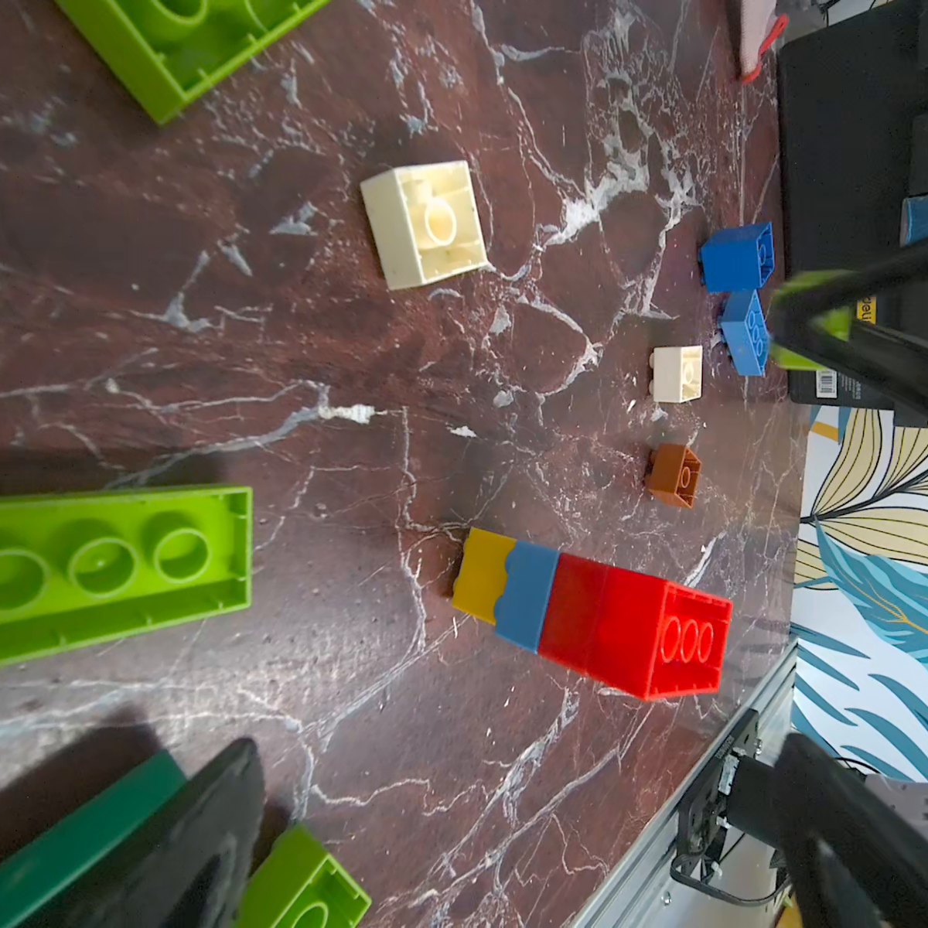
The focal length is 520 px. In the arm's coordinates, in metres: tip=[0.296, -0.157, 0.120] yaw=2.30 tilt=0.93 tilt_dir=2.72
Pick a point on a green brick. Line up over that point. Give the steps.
Green brick: at (17, 578)
Going straight down, the gripper lands at: (257, 608)
Gap right in the image ≈ -0.052 m
Gap up in the image ≈ 0.025 m
Image right, in the arm's axes = (cos(yaw), sin(yaw)) = (cos(2.30), sin(2.30)) = (-0.666, 0.746)
Image up, in the arm's axes = (-sin(yaw), cos(yaw)) = (-0.746, -0.666)
Move = gap right * image right + gap up * image up = -0.052 * (-0.666, 0.746) + 0.025 * (-0.746, -0.666) = (0.016, -0.055) m
Goal = tip + move = (0.296, -0.157) + (0.016, -0.055) = (0.312, -0.212) m
Length of the move = sqrt(0.016^2 + (-0.055)^2) = 0.057 m
Lined up already (within 0.02 m)? 0.057 >= 0.02, so no
